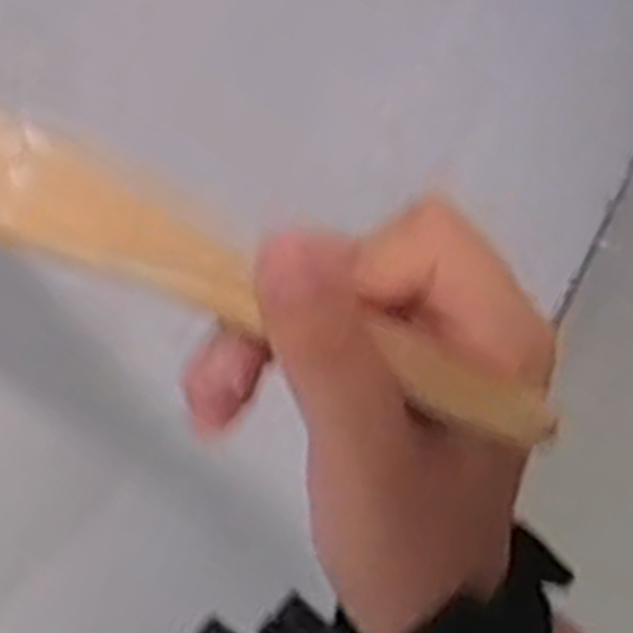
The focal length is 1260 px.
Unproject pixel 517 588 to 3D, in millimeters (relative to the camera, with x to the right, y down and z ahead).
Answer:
(51, 68, 321)

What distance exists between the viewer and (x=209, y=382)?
0.284m

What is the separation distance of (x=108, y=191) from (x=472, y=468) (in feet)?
0.345

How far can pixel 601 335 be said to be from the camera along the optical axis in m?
2.185

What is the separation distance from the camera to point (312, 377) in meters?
0.260

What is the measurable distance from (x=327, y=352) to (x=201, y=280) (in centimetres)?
3.3

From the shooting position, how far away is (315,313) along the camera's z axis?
259 mm

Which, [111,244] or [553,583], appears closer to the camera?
[111,244]

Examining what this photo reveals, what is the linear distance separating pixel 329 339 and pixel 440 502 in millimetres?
44

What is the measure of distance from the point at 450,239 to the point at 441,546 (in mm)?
68

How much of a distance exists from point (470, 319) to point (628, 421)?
181.8 cm

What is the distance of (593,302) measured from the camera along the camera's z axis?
2203mm

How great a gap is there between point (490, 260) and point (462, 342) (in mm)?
19

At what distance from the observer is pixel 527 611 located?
319 millimetres

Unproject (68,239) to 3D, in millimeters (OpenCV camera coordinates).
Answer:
(-54, -17, 273)

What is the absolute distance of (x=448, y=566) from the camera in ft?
0.930

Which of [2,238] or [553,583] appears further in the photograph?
[553,583]

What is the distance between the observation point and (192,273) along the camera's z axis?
27.3 cm

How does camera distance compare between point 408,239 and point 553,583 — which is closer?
point 408,239

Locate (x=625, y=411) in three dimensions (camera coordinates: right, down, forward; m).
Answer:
(0.490, 0.151, 2.033)

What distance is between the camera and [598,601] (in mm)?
1782
